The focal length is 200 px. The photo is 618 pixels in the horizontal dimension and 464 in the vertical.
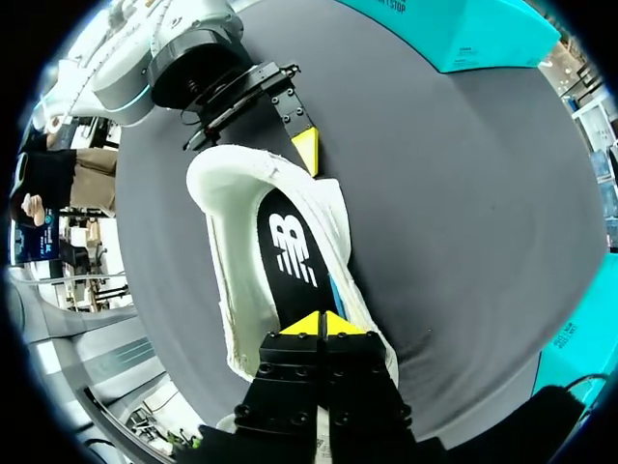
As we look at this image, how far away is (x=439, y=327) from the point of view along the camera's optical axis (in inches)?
6.42

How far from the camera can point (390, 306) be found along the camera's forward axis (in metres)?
0.173

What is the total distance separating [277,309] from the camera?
0.481 feet

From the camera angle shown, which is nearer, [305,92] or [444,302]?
[444,302]

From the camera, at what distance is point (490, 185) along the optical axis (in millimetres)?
149

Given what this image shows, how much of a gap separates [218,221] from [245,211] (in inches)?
1.09

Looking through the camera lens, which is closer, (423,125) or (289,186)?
(289,186)

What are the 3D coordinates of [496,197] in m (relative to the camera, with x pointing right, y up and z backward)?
(0.175, 0.041, -0.148)

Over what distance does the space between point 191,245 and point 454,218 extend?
29.7 cm

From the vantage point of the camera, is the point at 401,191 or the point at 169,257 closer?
the point at 401,191

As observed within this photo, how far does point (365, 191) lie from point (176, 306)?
304mm

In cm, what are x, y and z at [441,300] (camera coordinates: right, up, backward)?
(11.1, -5.9, -16.3)

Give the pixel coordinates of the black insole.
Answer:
(291, 246)

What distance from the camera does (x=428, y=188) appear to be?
0.164 metres

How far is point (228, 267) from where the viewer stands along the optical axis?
4.61 inches

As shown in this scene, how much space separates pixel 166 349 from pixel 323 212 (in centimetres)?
39.9

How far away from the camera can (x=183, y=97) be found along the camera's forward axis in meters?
0.102

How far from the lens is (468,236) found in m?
0.156
